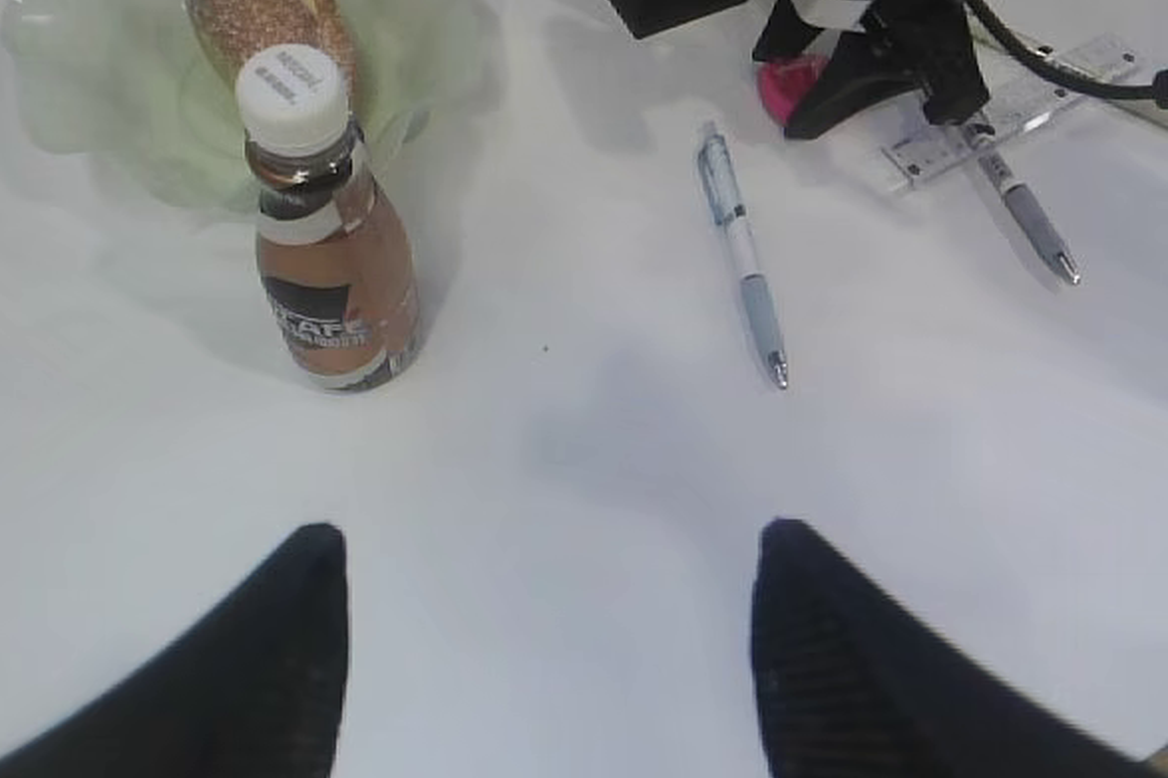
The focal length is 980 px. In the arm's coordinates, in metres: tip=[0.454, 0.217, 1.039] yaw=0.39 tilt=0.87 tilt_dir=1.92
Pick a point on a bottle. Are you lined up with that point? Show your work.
Bottle: pixel (335, 255)
Where the gripper would land if lowered straight down: (503, 774)
Offset right in the image ≈ -0.064 m
Offset up in the image ≈ 0.155 m
Image right, in the arm's axes = (cos(yaw), sin(yaw)) = (cos(0.39), sin(0.39)) = (0.925, 0.380)
Image up, in the arm's axes = (-sin(yaw), cos(yaw)) = (-0.380, 0.925)
Move = offset right * image right + offset up * image up = -0.064 * (0.925, 0.380) + 0.155 * (-0.380, 0.925) = (-0.118, 0.119) m
New position = tip + move = (0.454, 0.217) + (-0.118, 0.119) = (0.336, 0.336) m
Distance to move = sqrt((-0.118)^2 + 0.119^2) = 0.168 m
Lined up (within 0.02 m)? 0.168 >= 0.02, so no
